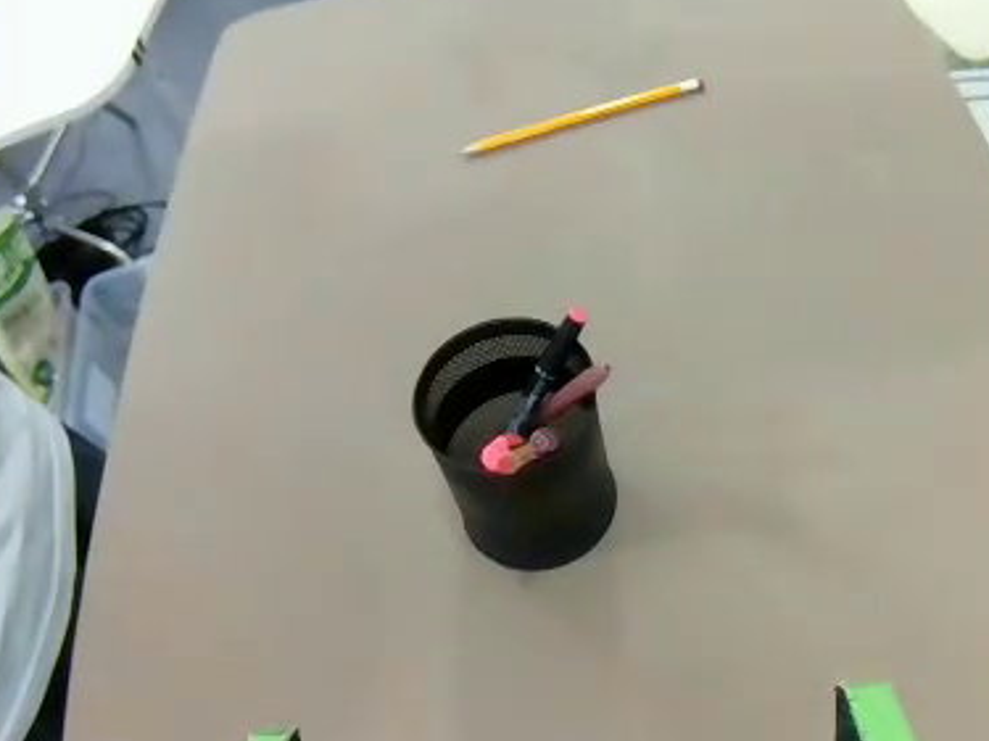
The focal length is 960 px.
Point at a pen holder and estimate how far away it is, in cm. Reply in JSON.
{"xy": [534, 518], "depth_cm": 43.4}
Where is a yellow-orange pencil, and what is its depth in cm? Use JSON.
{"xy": [687, 88], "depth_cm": 65.5}
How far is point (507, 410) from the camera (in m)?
0.47
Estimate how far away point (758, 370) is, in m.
0.53
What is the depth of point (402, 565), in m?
0.49
